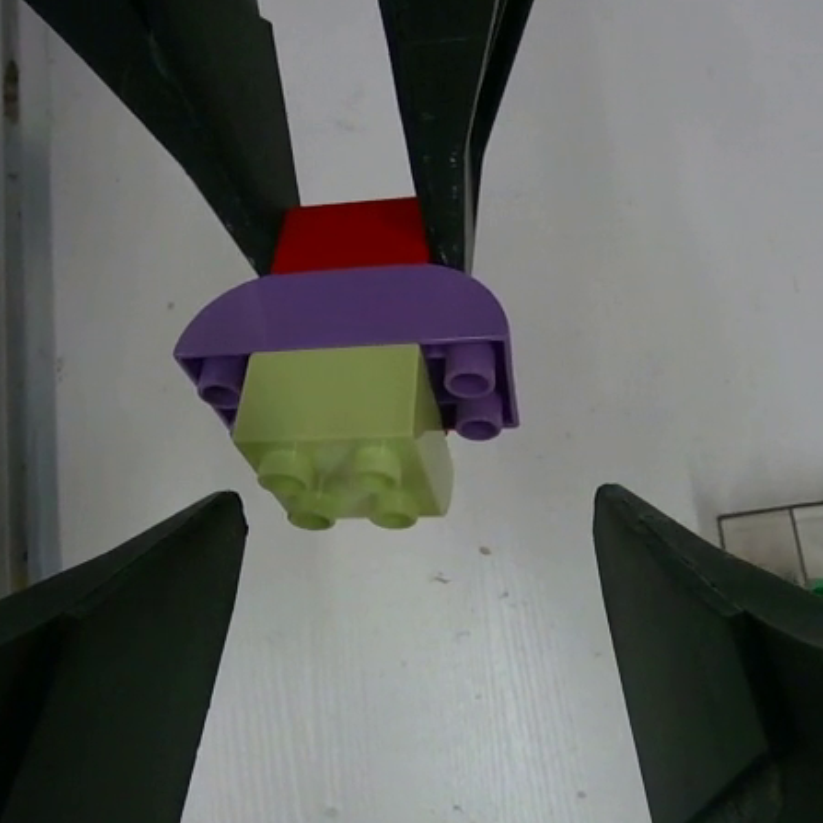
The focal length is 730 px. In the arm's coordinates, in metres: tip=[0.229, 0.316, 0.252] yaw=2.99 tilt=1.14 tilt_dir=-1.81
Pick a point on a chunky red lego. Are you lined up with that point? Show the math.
Chunky red lego: pixel (356, 232)
Going straight down, the gripper lands at: (418, 506)
Error right in the image: about -0.015 m
Error up in the image: about 0.055 m
Image right, in the arm's axes = (cos(yaw), sin(yaw)) = (cos(2.99), sin(2.99)) = (-0.989, 0.151)
Image up, in the arm's axes = (-sin(yaw), cos(yaw)) = (-0.151, -0.989)
Move = error right * image right + error up * image up = -0.015 * (-0.989, 0.151) + 0.055 * (-0.151, -0.989) = (0.007, -0.057) m
Target = tip + move = (0.229, 0.316) + (0.007, -0.057) = (0.236, 0.259) m
Length of the move = sqrt(0.007^2 + (-0.057)^2) = 0.057 m
Lined up (within 0.02 m)? 0.057 >= 0.02, so no
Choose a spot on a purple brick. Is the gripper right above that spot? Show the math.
Purple brick: pixel (433, 306)
Going straight down, the gripper lands at: (418, 506)
Error right in the image: about 0.000 m
Error up in the image: about 0.034 m
Image right, in the arm's axes = (cos(yaw), sin(yaw)) = (cos(2.99), sin(2.99)) = (-0.989, 0.151)
Image up, in the arm's axes = (-sin(yaw), cos(yaw)) = (-0.151, -0.989)
Move = error right * image right + error up * image up = 0.000 * (-0.989, 0.151) + 0.034 * (-0.151, -0.989) = (-0.005, -0.034) m
Target = tip + move = (0.229, 0.316) + (-0.005, -0.034) = (0.224, 0.282) m
Length of the move = sqrt((-0.005)^2 + (-0.034)^2) = 0.034 m
Lined up (within 0.02 m)? 0.034 >= 0.02, so no
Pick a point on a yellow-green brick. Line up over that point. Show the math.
Yellow-green brick: pixel (339, 433)
Going straight down, the gripper lands at: (418, 506)
Error right in the image: about -0.018 m
Error up in the image: about 0.009 m
Image right, in the arm's axes = (cos(yaw), sin(yaw)) = (cos(2.99), sin(2.99)) = (-0.989, 0.151)
Image up, in the arm's axes = (-sin(yaw), cos(yaw)) = (-0.151, -0.989)
Move = error right * image right + error up * image up = -0.018 * (-0.989, 0.151) + 0.009 * (-0.151, -0.989) = (0.016, -0.012) m
Target = tip + move = (0.229, 0.316) + (0.016, -0.012) = (0.245, 0.304) m
Length of the move = sqrt(0.016^2 + (-0.012)^2) = 0.02000 m
Lined up before moving (within 0.02 m)? 0.02000 >= 0.02, so no
